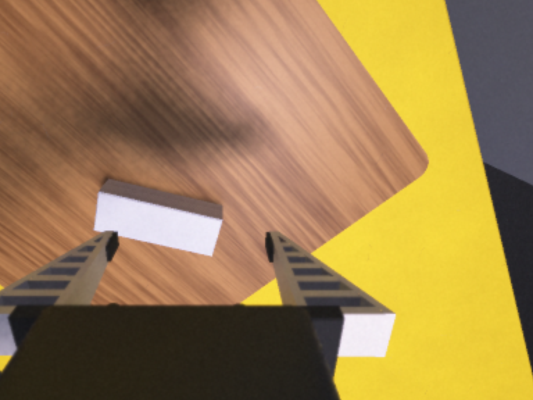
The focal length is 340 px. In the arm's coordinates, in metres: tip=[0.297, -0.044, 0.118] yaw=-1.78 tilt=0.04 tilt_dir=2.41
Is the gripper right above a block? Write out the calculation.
Block: at (158, 217)
Spot straight below the gripper: (204, 156)
Error right in the picture ≈ -0.033 m
Error up in the picture ≈ -0.040 m
Picture right, in the arm's axes = (cos(yaw), sin(yaw)) = (cos(-1.78), sin(-1.78)) = (-0.208, -0.978)
Picture up, in the arm's axes = (-sin(yaw), cos(yaw)) = (0.978, -0.208)
Move = error right × picture right + error up × picture up = -0.033 × (-0.208, -0.978) + (-0.040) × (0.978, -0.208) = (-0.032, 0.041) m
Target = tip + move = (0.297, -0.044) + (-0.032, 0.041) = (0.265, -0.003) m
Distance to move = √((-0.032)² + 0.041²) = 0.052 m
Lined up (within 0.02 m)? 0.052 ≥ 0.02, so no
